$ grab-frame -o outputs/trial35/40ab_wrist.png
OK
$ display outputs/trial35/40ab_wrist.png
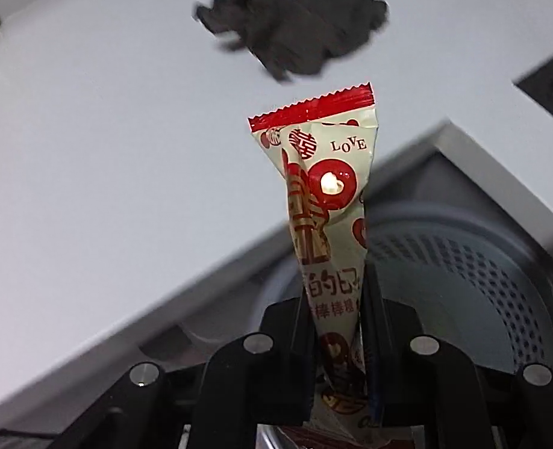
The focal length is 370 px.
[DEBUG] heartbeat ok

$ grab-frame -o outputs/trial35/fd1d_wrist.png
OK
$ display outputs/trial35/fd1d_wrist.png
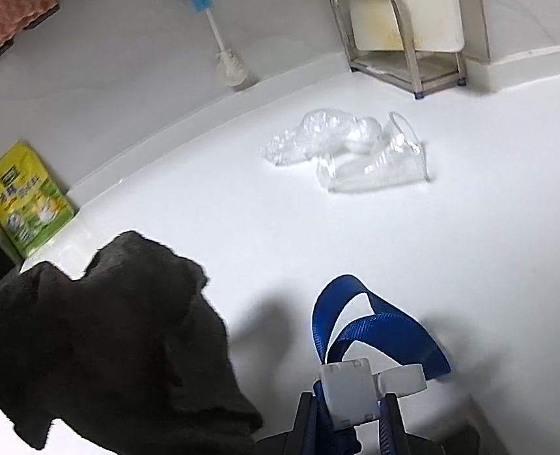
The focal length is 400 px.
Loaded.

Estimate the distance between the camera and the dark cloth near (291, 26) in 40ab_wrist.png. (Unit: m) 0.257
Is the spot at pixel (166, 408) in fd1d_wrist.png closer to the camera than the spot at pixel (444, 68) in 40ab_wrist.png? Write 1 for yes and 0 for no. 1
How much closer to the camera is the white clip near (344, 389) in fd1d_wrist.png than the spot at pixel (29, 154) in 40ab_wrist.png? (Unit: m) 0.150
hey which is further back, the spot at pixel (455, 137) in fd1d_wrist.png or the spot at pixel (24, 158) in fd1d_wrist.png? spot at pixel (24, 158) in fd1d_wrist.png
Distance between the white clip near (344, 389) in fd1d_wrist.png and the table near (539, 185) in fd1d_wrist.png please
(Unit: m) 0.279
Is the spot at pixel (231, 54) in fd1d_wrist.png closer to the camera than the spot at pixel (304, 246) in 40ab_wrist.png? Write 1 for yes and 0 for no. 0
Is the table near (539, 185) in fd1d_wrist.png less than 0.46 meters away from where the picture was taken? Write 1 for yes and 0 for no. 1
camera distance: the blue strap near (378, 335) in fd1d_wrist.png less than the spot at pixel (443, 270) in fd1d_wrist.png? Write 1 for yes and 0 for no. 1
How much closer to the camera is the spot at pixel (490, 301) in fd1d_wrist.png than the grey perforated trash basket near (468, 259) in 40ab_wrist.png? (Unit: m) 0.090
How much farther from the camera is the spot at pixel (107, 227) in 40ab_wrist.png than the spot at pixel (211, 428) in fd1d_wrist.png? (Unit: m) 0.055
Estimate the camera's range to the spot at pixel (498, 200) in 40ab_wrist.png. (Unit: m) 0.248
